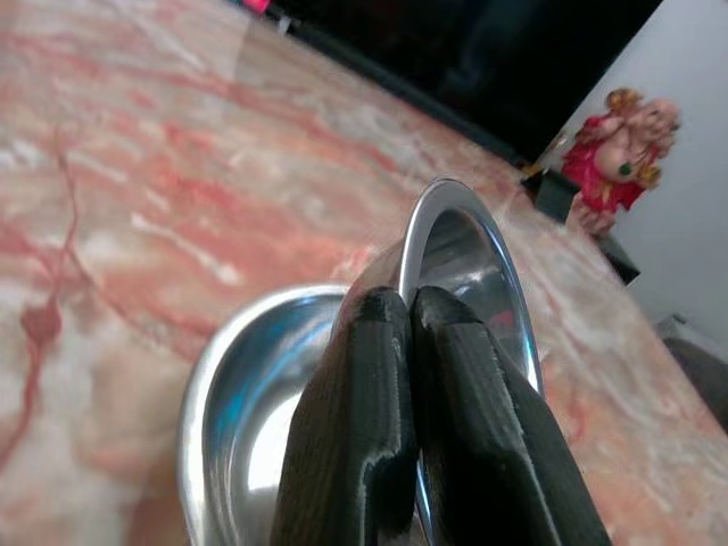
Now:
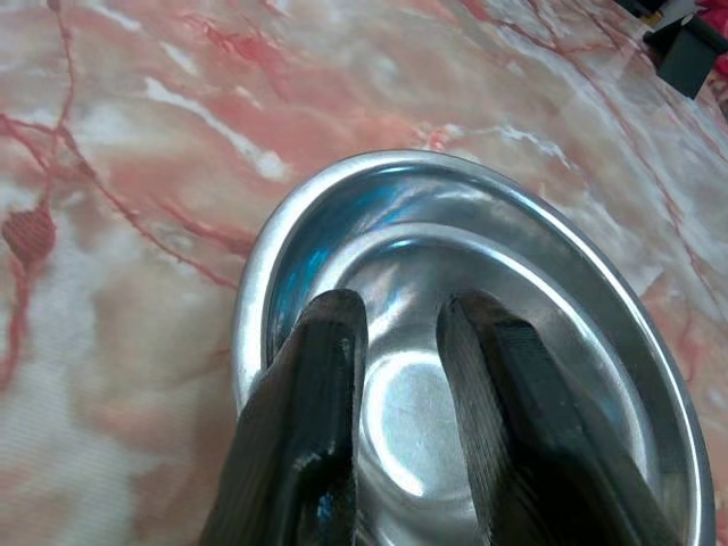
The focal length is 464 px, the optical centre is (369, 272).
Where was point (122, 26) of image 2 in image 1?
[113, 178]
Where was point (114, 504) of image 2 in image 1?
[108, 523]
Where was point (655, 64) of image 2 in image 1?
[532, 201]
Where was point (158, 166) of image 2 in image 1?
[140, 276]
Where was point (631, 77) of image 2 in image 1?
[514, 211]
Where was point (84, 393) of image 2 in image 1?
[84, 439]
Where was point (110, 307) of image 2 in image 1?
[104, 377]
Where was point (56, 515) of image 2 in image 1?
[62, 530]
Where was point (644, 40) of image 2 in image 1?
[521, 183]
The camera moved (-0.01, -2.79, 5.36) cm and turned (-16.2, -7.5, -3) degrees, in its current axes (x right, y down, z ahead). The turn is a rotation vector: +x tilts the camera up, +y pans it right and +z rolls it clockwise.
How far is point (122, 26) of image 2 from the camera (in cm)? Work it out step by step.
In image 1: (113, 178)
Lens distortion: small
Without the rotation = (113, 178) rotated by (16.2, 7.5, 3) degrees = (174, 27)
Parallax in x = 174 − 122 = 52 px
Pixels from centre = 174 − 369 = -195 px
Depth = (focal length × move right − pixels from centre × move ahead) / parallax = (464 × (-0.01) − (-195) × 5.36) / 52 = (-4.64 − (-1045.2)) / 52 = 1040.56 / 52 = 20.0 cm
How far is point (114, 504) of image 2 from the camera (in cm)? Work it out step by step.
In image 1: (108, 523)
Lens distortion: small
Without the rotation = (108, 523) rotated by (16.2, 7.5, 3) degrees = (195, 353)
Parallax in y = 353 − 504 = -151 px
Pixels from centre = 353 − 272 = 81 px
Depth = (focal length × move down − pixels from centre × move ahead) / parallax = (464 × (-2.79) − 81 × 5.36) / (-151) = (-1294.56 − 434.16) / (-151) = -1728.72 / (-151) = 11.4 cm
